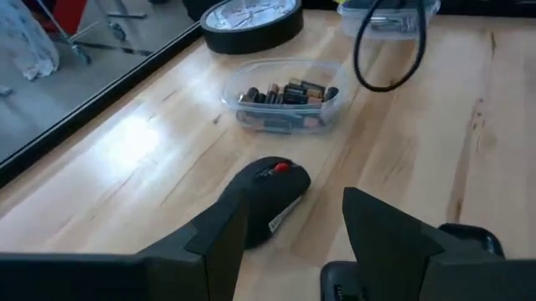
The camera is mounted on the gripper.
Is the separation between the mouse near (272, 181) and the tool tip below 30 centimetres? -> yep
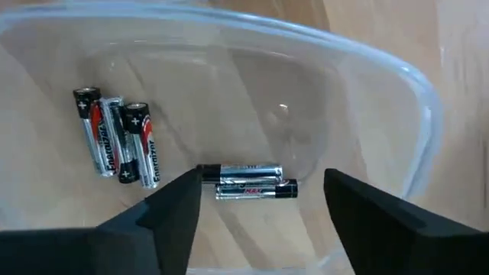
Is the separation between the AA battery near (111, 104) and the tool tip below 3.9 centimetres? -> nope
